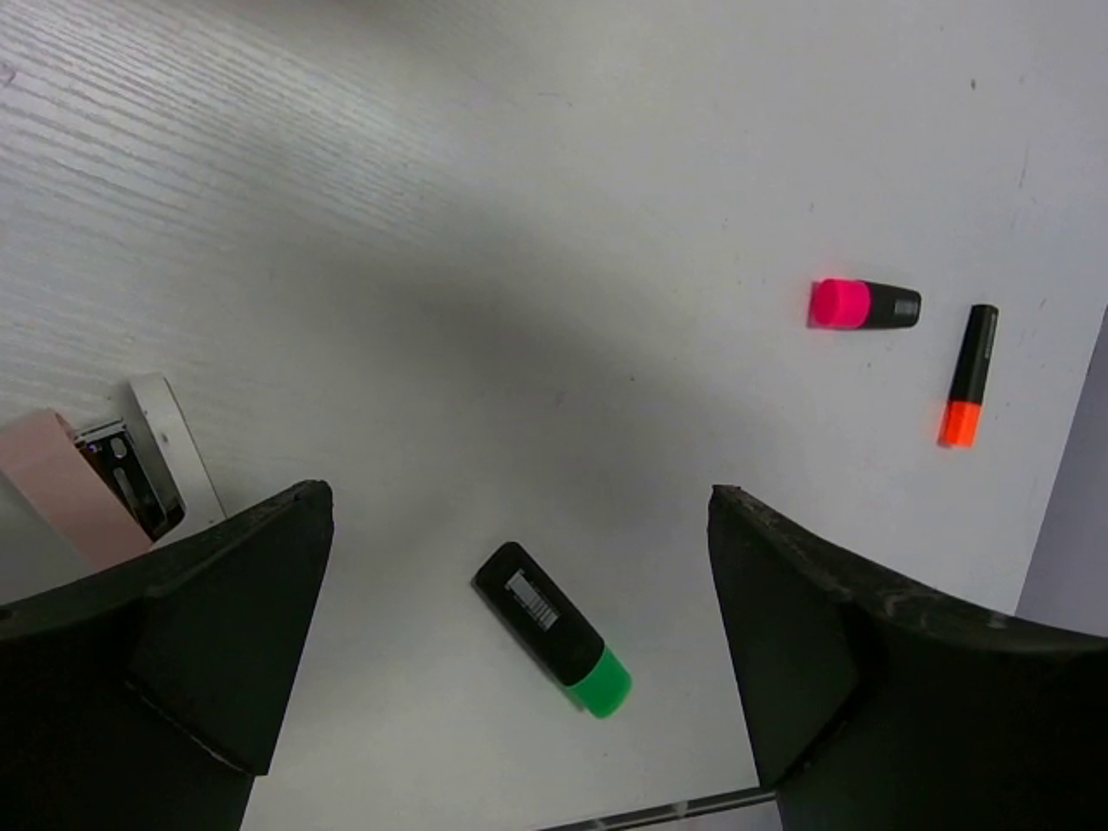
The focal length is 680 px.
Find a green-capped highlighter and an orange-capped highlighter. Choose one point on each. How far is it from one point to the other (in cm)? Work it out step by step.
Green-capped highlighter: pixel (554, 631), depth ≈ 28.8 cm
Orange-capped highlighter: pixel (965, 378), depth ≈ 49.3 cm
Gap across the image ≈ 32.7 cm
Depth gap = 49.3 − 28.8 = 20.5 cm
Total distance = √(gap across the image² + depth gap²) = √(32.7² + 20.5²) = 38.6 cm
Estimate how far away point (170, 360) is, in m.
0.20
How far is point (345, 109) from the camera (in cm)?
21.2
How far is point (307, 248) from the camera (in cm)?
21.4
